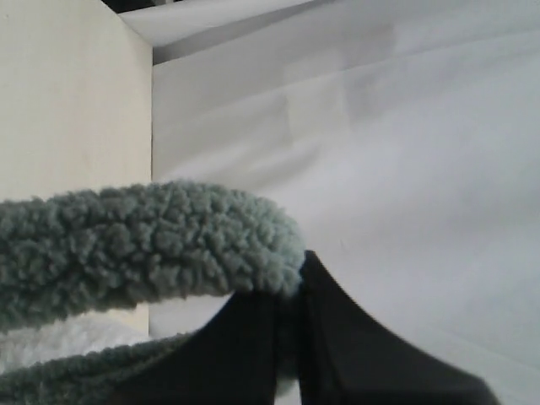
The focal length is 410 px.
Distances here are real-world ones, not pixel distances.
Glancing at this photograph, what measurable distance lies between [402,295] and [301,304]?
366mm

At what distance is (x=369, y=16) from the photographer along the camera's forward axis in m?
0.482

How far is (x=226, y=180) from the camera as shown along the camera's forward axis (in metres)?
0.548

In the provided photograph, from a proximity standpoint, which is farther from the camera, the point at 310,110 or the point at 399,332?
the point at 310,110

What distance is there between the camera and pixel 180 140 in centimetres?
59.4

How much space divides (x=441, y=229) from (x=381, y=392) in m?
0.399

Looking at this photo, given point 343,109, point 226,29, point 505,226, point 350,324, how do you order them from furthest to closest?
point 226,29 > point 343,109 > point 505,226 > point 350,324

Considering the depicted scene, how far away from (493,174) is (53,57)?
1.654ft

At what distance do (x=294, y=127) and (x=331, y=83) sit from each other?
0.221ft

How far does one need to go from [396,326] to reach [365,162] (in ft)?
0.568

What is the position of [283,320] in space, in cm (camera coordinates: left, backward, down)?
(-0.3, -9.6, 3.1)

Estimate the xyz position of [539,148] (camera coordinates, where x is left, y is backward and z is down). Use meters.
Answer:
(-0.250, -0.388, -0.034)

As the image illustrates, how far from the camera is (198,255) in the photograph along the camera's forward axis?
92 mm

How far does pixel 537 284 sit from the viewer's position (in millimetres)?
374

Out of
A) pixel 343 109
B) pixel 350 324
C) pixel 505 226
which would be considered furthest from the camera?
pixel 343 109

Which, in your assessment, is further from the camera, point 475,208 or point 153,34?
point 153,34

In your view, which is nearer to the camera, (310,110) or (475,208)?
(475,208)

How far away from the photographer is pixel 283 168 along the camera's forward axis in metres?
0.509

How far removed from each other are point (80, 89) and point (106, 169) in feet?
0.347

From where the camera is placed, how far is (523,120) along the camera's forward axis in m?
0.397

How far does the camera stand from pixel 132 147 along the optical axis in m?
0.602

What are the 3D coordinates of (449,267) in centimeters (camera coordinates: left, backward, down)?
(-17.6, -40.9, 8.0)

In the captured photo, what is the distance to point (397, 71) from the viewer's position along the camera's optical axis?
1.502 ft
